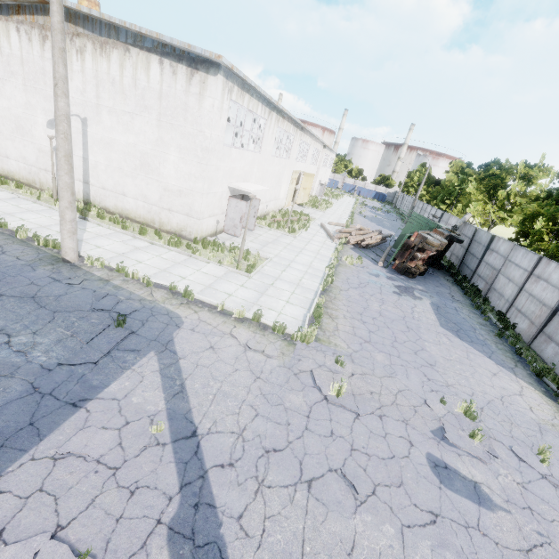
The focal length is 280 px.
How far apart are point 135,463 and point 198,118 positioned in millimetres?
13074

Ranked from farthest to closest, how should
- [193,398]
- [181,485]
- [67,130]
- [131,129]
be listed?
[131,129]
[67,130]
[193,398]
[181,485]

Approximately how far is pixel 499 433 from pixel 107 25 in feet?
68.7

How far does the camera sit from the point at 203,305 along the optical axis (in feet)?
31.8

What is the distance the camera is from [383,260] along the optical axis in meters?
19.5

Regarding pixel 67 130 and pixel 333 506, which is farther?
pixel 67 130

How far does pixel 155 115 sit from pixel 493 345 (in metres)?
18.4

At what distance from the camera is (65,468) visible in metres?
4.52

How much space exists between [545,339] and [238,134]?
43760 millimetres

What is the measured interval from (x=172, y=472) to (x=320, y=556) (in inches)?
104

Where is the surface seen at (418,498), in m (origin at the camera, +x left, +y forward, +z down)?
(-2.65, 5.45, 4.16)

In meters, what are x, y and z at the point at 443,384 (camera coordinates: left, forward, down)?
(-5.12, 8.89, 3.29)

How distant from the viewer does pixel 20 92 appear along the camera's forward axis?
48.6 ft

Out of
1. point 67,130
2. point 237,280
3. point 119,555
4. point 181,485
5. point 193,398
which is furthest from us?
point 237,280

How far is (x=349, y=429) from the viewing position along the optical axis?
21.3 ft

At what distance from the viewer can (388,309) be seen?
13.2m

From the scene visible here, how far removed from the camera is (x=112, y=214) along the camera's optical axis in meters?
15.8

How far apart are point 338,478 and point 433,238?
16273mm

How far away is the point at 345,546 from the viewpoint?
14.7ft

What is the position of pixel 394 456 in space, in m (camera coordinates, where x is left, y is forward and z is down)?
(-2.48, 6.15, 3.80)

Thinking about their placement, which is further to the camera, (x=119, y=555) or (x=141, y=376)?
(x=141, y=376)

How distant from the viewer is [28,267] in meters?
9.28

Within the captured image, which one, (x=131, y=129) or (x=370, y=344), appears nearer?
(x=370, y=344)
